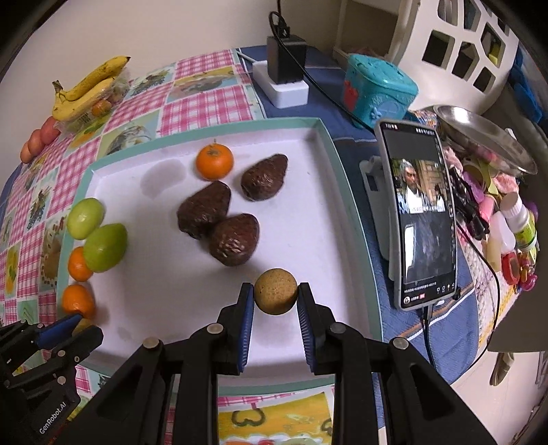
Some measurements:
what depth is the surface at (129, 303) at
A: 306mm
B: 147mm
B
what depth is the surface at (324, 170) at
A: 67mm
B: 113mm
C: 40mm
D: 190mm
D
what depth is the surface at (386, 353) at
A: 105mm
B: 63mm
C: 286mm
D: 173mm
B
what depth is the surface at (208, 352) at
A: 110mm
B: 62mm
B
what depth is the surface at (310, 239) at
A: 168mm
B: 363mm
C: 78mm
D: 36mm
A
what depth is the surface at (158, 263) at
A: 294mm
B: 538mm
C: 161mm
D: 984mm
C
